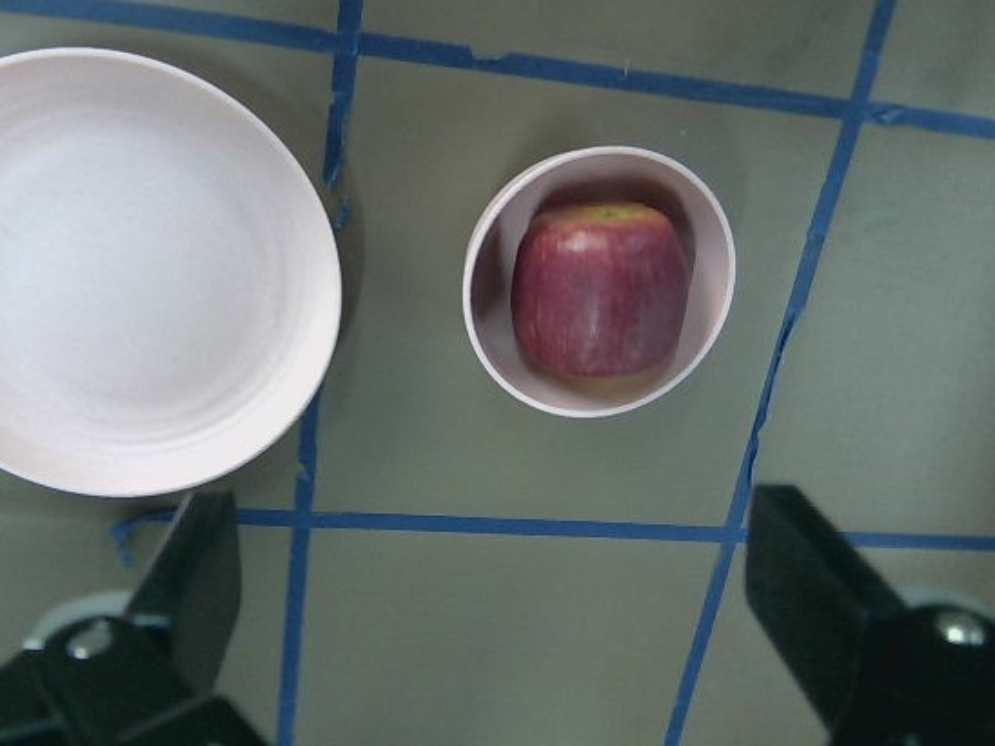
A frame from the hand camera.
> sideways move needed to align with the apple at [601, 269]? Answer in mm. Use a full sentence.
Measured sideways from the fingers, the position of the apple at [601, 269] is 55 mm to the right.
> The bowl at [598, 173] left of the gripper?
No
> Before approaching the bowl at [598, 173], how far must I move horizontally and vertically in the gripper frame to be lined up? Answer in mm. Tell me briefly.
Go 59 mm to the right and 51 mm up.
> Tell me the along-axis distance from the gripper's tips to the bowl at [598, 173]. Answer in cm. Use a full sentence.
Counting only the direction the gripper points, the bowl at [598, 173] is ahead of the jaw tips by 24.0 cm.
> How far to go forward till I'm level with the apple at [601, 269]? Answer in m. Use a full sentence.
The axial distance from the jaws to the apple at [601, 269] is 0.197 m.
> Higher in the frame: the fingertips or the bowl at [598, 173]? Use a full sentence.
The bowl at [598, 173] is higher in the frame.
